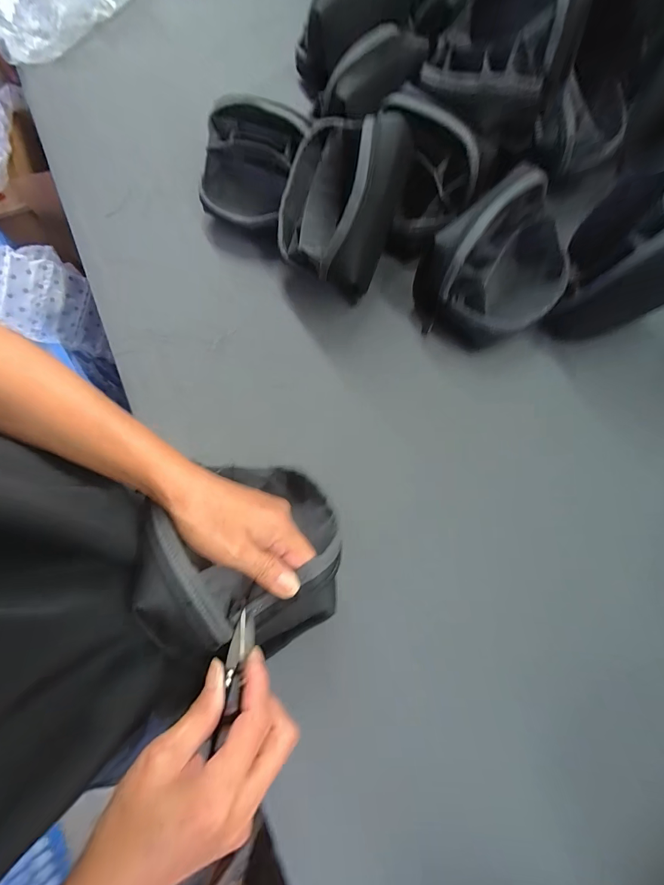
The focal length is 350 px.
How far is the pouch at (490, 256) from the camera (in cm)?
40.3
